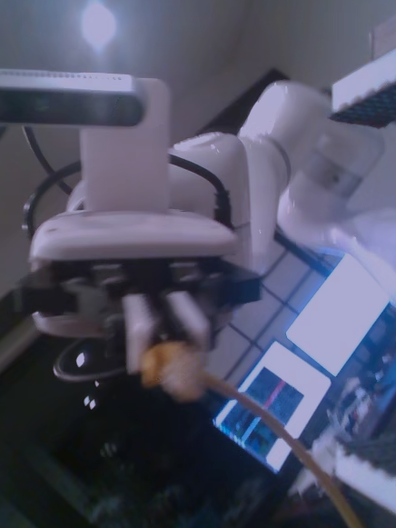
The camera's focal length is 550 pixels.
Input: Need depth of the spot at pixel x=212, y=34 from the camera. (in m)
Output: 3.00 meters.
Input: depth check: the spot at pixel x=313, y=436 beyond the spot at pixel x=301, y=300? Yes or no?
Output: No.
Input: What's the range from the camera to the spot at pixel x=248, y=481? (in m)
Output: 2.30 meters.
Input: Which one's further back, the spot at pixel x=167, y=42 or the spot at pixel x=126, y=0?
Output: The spot at pixel x=167, y=42.
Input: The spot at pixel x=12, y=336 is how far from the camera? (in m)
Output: 2.52 meters.
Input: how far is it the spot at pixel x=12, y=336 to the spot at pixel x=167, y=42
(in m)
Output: 1.58 meters.
